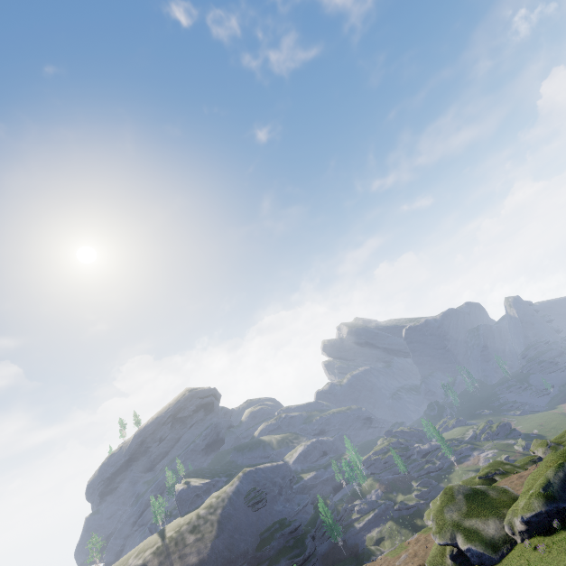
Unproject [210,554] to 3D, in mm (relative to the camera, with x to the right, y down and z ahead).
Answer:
(-18908, 71502, 76393)

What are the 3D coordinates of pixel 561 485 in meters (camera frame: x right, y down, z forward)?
(23.99, 17.35, 24.63)

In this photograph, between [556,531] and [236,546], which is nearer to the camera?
[556,531]

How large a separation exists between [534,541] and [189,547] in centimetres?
8742

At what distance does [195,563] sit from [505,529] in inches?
3206

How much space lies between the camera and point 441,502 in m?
31.4

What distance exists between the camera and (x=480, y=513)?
2868 cm

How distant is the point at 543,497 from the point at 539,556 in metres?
4.35

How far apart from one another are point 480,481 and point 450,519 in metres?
24.3

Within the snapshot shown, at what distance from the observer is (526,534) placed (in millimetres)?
24931

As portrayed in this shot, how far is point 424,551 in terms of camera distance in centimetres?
3856

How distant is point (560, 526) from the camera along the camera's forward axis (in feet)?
76.6

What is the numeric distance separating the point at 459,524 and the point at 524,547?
5299 millimetres

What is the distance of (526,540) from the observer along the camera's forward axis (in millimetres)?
24078

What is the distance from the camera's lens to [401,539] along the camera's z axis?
3097 inches

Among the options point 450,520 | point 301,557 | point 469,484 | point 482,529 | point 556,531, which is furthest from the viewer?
point 301,557

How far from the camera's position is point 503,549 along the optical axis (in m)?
25.4

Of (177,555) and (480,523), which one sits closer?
(480,523)

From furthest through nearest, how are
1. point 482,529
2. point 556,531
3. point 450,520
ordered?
point 450,520, point 482,529, point 556,531

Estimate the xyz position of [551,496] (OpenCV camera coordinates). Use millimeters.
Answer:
(23005, 18239, 24578)

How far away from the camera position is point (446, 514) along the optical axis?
98.5 feet

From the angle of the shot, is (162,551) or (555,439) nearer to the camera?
(555,439)

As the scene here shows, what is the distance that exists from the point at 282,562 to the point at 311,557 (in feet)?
28.9
